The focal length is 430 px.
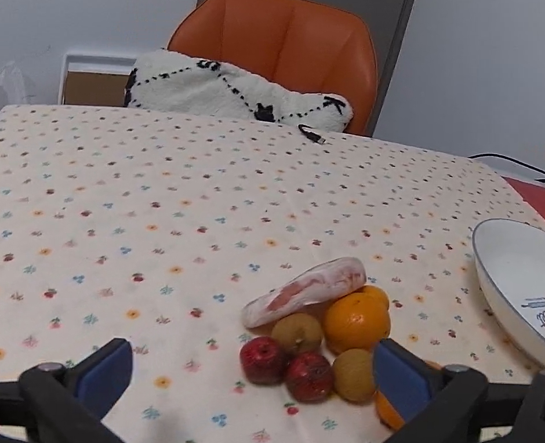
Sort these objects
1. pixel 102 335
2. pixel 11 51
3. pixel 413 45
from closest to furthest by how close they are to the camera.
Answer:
1. pixel 102 335
2. pixel 11 51
3. pixel 413 45

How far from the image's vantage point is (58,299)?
22.8 centimetres

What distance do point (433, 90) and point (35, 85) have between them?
5.076ft

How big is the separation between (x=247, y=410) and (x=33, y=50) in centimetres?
172.3

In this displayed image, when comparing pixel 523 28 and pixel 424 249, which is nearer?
pixel 424 249

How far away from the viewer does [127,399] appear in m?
0.187

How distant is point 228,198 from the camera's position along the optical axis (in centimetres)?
36.7

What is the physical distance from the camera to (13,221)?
0.898 ft

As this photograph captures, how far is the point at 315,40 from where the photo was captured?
933 mm

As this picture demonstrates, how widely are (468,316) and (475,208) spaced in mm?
226

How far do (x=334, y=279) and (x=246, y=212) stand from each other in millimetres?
135

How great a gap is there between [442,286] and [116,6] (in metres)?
1.591

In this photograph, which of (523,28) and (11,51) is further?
(11,51)

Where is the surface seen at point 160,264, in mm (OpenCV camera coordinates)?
(-73, 28, 276)

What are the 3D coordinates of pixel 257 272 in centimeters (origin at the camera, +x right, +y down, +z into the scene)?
(-1.0, 3.4, 29.3)

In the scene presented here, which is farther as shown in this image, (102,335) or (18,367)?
(102,335)

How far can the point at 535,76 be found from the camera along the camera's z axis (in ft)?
3.436

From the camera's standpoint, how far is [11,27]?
4.417ft

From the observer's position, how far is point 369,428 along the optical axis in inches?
8.00

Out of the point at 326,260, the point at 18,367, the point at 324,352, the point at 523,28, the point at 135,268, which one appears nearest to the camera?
the point at 18,367

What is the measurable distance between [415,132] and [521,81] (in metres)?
0.573

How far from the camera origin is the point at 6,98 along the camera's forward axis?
1.260 m

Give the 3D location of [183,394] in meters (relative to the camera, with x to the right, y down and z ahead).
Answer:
(-0.044, 0.085, 0.198)
